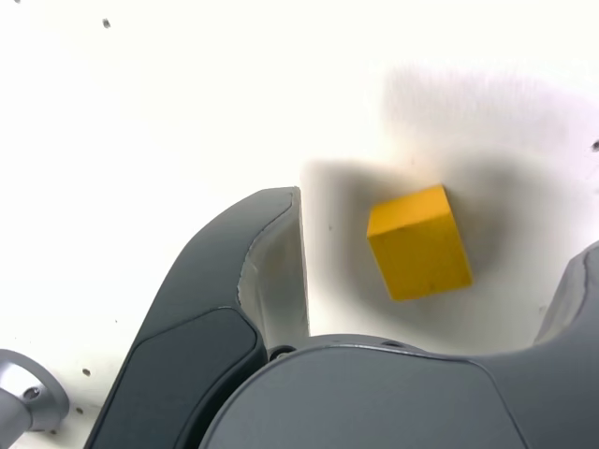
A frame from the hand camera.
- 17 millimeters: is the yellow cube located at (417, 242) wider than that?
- Yes
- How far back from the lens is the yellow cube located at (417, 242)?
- Approx. 0.179 meters
